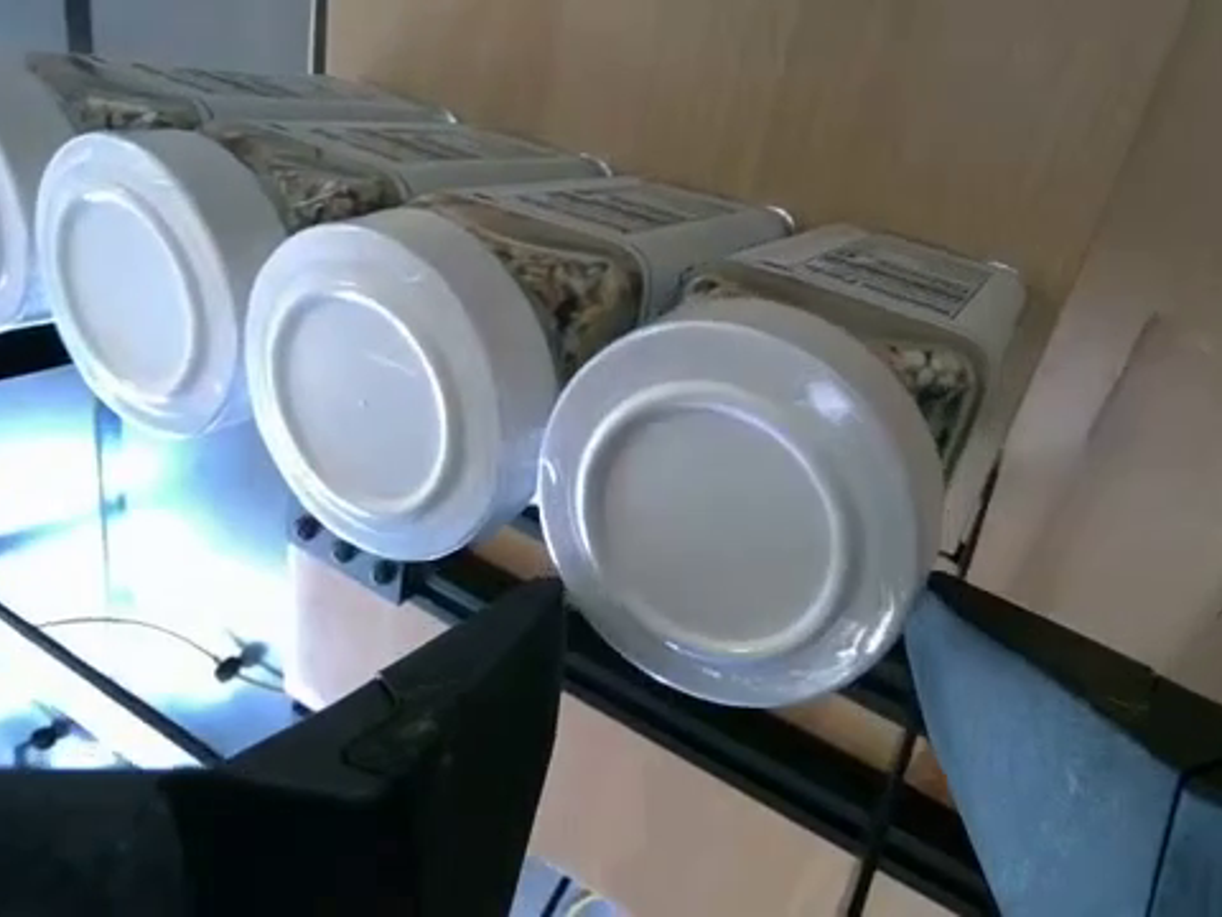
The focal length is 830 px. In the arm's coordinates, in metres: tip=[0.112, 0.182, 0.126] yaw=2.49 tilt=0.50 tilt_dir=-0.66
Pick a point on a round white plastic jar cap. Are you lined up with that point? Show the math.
Round white plastic jar cap: at (744, 480)
Going straight down, the gripper lands at: (743, 608)
Error right in the image ≈ 0.005 m
Error up in the image ≈ 0.024 m
Image right, in the arm's axes = (cos(yaw), sin(yaw)) = (cos(2.49), sin(2.49)) = (-0.795, 0.606)
Image up, in the arm's axes = (-sin(yaw), cos(yaw)) = (-0.606, -0.795)
Move = error right × image right + error up × image up = 0.005 × (-0.795, 0.606) + 0.024 × (-0.606, -0.795) = (-0.019, -0.016) m
New position = tip + move = (0.112, 0.182) + (-0.019, -0.016) = (0.093, 0.166) m
Distance to move = √((-0.019)² + (-0.016)²) = 0.025 m
Lined up (within 0.02 m)? 0.025 ≥ 0.02, so no
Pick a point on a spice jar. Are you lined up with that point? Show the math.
Spice jar: at (171, 205)
Going straight down, the gripper lands at: (743, 608)
Error right in the image ≈ -0.076 m
Error up in the image ≈ 0.052 m
Image right, in the arm's axes = (cos(yaw), sin(yaw)) = (cos(2.49), sin(2.49)) = (-0.795, 0.606)
Image up, in the arm's axes = (-sin(yaw), cos(yaw)) = (-0.606, -0.795)
Move = error right × image right + error up × image up = -0.076 × (-0.795, 0.606) + 0.052 × (-0.606, -0.795) = (0.029, -0.087) m
New position = tip + move = (0.112, 0.182) + (0.029, -0.087) = (0.141, 0.095) m
Distance to move = √(0.029² + (-0.087)²) = 0.092 m
Lined up (within 0.02 m)? 0.092 ≥ 0.02, so no
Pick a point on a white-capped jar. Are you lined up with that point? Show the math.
White-capped jar: at (439, 304)
Going straight down, the gripper lands at: (743, 608)
Error right in the image ≈ -0.032 m
Error up in the image ≈ 0.041 m
Image right, in the arm's axes = (cos(yaw), sin(yaw)) = (cos(2.49), sin(2.49)) = (-0.795, 0.606)
Image up, in the arm's axes = (-sin(yaw), cos(yaw)) = (-0.606, -0.795)
Move = error right × image right + error up × image up = -0.032 × (-0.795, 0.606) + 0.041 × (-0.606, -0.795) = (0.001, -0.052) m
New position = tip + move = (0.112, 0.182) + (0.001, -0.052) = (0.113, 0.130) m
Distance to move = √(0.001² + (-0.052)²) = 0.052 m
Lined up (within 0.02 m)? 0.052 ≥ 0.02, so no
